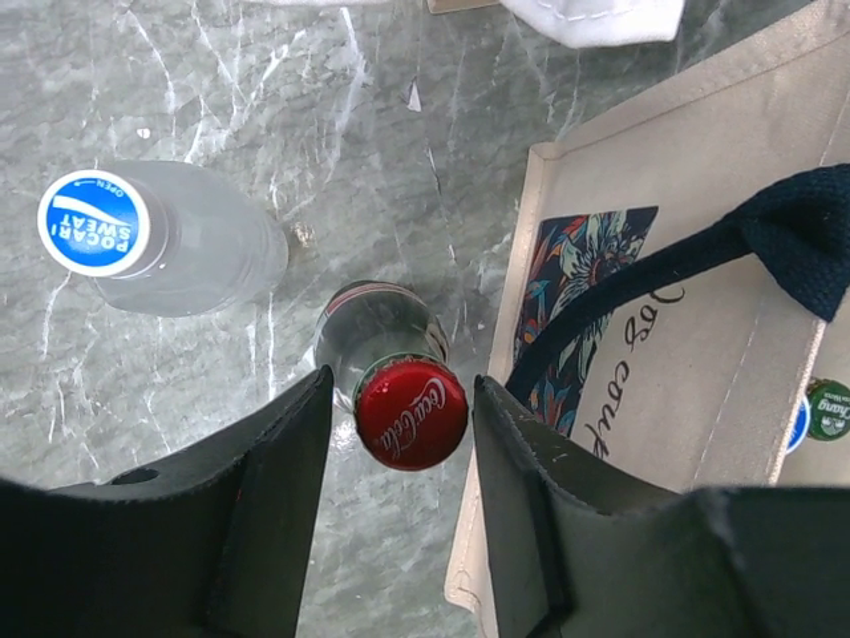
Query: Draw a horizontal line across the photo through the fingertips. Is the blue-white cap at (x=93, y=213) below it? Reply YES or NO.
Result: NO.
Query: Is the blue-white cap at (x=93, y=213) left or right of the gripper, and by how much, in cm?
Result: Left 8.5 centimeters.
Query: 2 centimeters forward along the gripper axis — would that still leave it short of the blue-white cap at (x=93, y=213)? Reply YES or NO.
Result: YES.
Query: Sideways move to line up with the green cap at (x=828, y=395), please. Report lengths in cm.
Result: Right 18.5 centimeters.
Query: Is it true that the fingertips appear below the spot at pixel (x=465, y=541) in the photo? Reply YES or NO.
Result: NO.
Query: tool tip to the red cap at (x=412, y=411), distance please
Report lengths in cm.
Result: About 2.8 centimeters.
